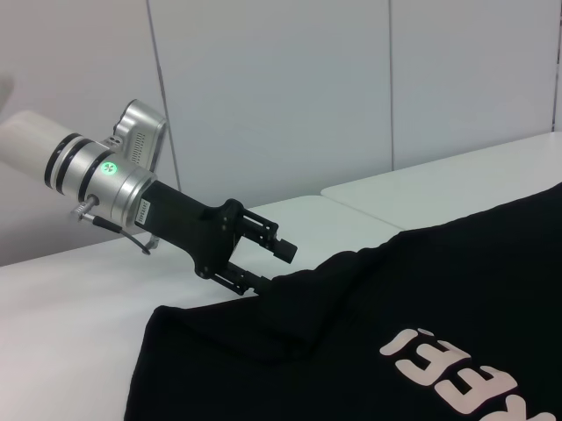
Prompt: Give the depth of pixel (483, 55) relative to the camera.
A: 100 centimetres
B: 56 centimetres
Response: A

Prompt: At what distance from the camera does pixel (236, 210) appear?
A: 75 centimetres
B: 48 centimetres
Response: B

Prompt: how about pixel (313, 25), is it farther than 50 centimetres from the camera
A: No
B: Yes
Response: B

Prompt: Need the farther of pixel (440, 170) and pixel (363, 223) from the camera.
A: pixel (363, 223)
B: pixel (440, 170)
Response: B

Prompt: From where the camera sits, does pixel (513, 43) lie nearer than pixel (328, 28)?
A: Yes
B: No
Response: B

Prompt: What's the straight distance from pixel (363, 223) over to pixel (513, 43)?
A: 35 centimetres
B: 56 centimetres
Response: B

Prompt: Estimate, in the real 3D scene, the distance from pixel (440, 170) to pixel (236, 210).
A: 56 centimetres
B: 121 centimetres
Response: A

